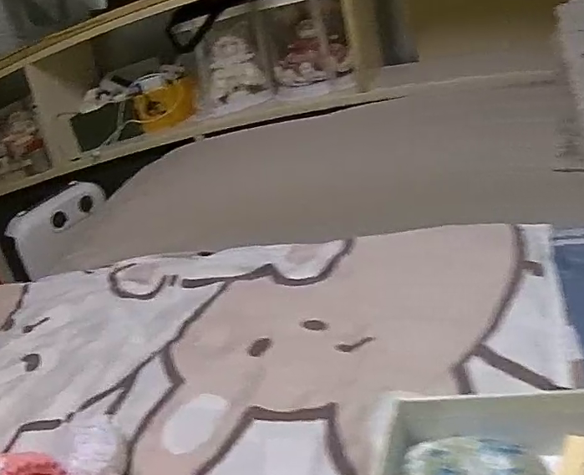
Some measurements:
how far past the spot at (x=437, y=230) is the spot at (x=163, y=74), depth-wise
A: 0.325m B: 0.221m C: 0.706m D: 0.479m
C: 0.706m
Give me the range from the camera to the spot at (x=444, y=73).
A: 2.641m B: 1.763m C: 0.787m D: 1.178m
D: 1.178m
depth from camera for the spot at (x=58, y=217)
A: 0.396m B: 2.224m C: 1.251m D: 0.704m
C: 1.251m
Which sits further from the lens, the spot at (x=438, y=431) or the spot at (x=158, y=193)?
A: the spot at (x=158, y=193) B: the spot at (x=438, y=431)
A: the spot at (x=158, y=193)
